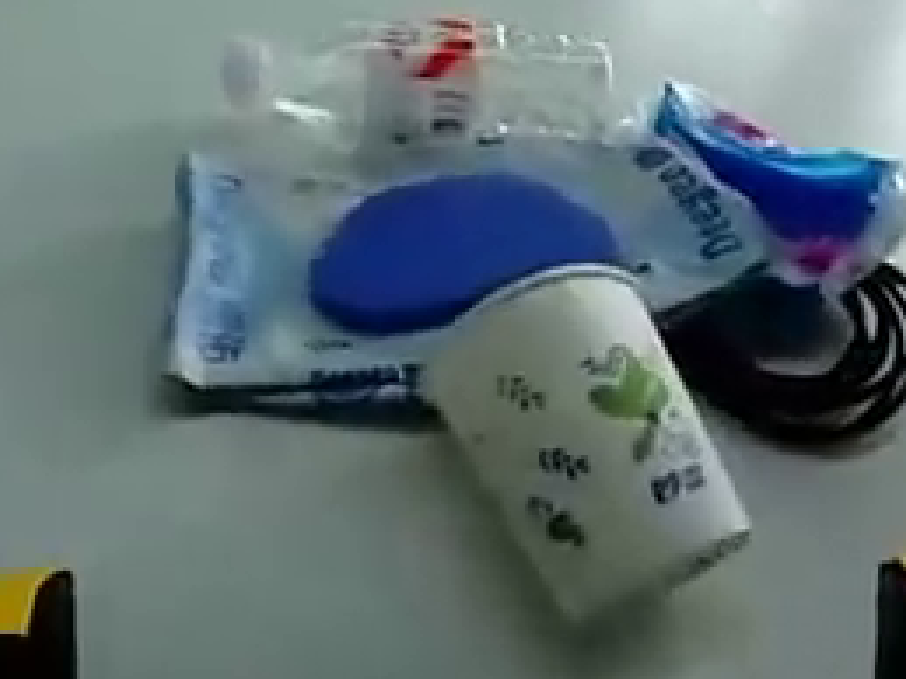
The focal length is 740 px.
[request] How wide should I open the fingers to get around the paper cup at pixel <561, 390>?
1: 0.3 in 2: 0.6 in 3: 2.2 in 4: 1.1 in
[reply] 3
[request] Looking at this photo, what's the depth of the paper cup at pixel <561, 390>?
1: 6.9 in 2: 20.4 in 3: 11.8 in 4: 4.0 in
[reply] 1
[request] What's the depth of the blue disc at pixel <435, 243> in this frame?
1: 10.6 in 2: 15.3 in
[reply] 1
